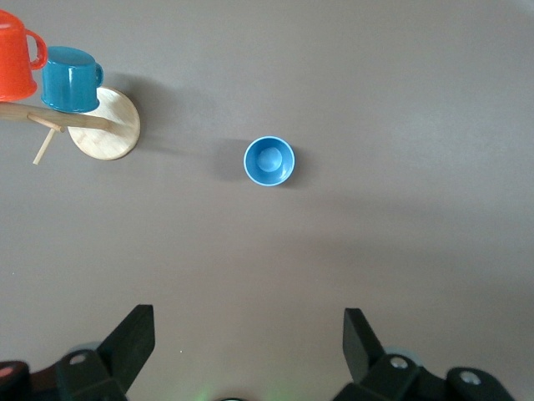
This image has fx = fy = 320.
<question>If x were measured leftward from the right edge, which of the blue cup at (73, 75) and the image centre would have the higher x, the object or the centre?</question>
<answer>the object</answer>
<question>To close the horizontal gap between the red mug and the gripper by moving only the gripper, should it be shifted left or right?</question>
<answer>left</answer>
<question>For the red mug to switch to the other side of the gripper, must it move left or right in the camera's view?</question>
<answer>right</answer>
